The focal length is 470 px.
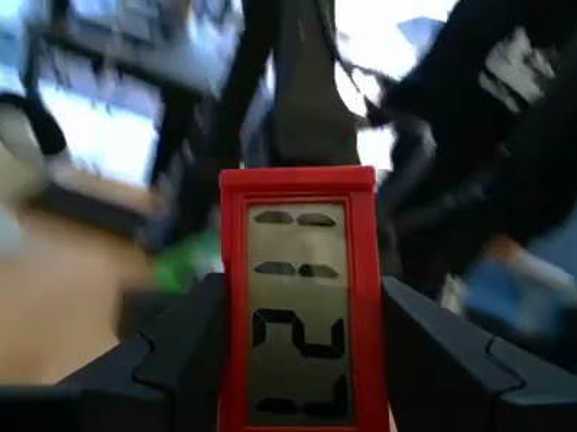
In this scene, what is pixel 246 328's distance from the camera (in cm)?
9.6

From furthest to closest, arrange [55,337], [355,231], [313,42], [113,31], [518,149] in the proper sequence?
[113,31] > [518,149] > [55,337] > [313,42] > [355,231]

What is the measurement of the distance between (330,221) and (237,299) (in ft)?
0.084

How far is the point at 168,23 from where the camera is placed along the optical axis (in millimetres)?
1262

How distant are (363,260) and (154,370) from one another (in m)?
0.052

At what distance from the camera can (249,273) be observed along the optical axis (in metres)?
0.098

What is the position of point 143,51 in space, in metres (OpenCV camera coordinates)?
(-0.321, -0.365, 1.013)

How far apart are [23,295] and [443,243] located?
52.7 cm

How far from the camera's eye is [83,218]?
0.636 meters

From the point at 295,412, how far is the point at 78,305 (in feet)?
1.608

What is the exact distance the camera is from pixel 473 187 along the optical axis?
0.610m

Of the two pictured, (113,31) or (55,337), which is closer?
(55,337)

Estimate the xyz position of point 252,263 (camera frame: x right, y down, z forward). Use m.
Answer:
(-0.008, 0.010, 0.099)

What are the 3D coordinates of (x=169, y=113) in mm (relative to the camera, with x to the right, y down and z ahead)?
(-254, -219, 982)

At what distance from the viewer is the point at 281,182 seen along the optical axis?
10.2cm

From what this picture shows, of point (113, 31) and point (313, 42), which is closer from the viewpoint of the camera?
point (313, 42)

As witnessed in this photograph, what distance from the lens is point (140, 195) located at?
0.759 meters

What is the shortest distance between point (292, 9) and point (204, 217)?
329 mm

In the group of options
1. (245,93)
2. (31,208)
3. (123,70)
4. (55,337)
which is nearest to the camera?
(55,337)

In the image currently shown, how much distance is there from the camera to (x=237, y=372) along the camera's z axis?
9.4 centimetres

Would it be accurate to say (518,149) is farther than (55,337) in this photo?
Yes

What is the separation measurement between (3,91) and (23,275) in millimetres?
207

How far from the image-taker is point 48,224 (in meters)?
0.617
